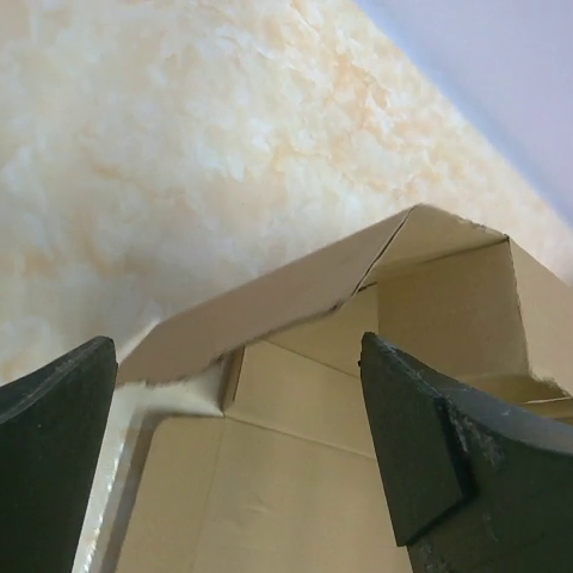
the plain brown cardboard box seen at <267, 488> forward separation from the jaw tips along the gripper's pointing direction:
0.019 m
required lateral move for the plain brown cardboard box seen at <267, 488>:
Right
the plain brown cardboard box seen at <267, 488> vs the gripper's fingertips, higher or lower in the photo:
Lower
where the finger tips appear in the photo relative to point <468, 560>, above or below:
Above
